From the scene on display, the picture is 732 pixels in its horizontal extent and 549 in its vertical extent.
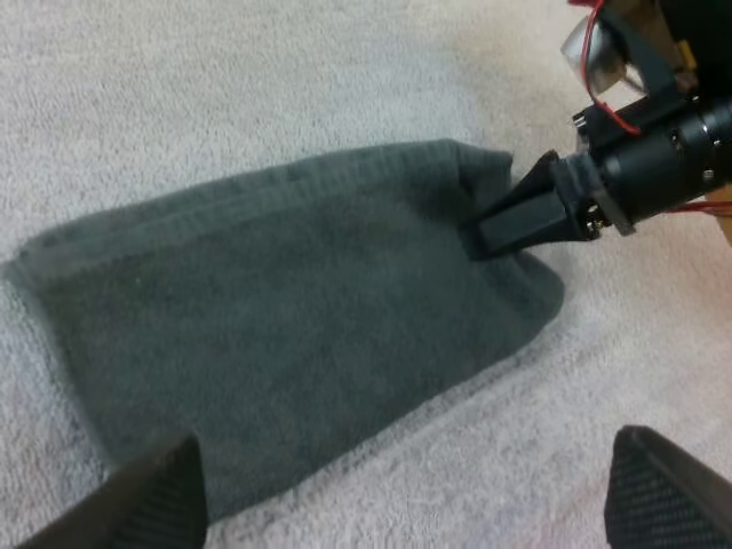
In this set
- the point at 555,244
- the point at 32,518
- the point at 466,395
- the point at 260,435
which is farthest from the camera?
the point at 555,244

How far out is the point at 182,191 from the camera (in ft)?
1.076

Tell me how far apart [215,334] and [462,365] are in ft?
0.452

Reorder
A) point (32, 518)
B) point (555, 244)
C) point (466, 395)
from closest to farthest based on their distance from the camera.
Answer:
point (32, 518) → point (466, 395) → point (555, 244)

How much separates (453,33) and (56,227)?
0.982 feet

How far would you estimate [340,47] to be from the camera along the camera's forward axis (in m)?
0.417

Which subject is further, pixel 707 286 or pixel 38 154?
pixel 707 286

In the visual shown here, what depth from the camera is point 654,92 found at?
31.5 cm

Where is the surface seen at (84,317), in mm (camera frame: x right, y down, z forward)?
(-119, 12, 283)

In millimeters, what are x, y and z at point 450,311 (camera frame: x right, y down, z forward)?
(38, 14, 384)

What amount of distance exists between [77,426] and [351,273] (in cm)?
14.8

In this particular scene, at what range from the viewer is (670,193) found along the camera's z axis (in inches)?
12.80

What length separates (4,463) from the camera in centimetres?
25.4

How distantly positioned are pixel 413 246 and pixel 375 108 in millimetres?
91

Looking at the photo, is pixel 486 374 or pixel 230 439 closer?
pixel 230 439

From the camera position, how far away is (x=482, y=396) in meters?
0.377

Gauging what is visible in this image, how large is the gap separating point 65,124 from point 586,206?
0.803 ft

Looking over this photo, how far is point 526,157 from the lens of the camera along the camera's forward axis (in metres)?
0.471

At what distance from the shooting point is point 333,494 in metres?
0.314

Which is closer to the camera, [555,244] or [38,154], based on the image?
[38,154]

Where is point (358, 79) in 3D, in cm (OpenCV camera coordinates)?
(-1.3, -12.3, 41.5)

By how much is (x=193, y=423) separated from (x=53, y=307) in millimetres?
73

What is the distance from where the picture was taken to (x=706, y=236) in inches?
21.68
